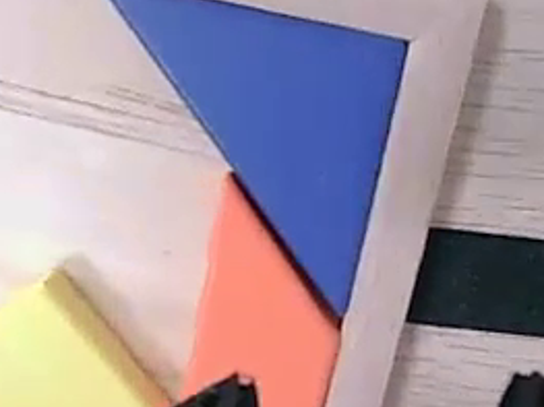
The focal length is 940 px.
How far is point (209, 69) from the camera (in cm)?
15.3
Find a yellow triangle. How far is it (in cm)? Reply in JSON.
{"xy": [1, 397], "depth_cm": 17.5}
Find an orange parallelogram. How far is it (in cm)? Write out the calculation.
Position in the image: (265, 350)
Edge pixels: (191, 354), (329, 381)
Size in pixels = sqrt((329 - 191)^2 + (381 - 354)^2) = 141 px
Actual size: about 2.6 cm
Distance from the camera = focal length * actual size / size in pixels = 940 * 2.6 / 141 = 17.3 cm
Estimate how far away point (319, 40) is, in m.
0.15
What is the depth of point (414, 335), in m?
0.17
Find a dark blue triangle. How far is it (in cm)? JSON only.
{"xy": [278, 110], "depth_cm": 15.4}
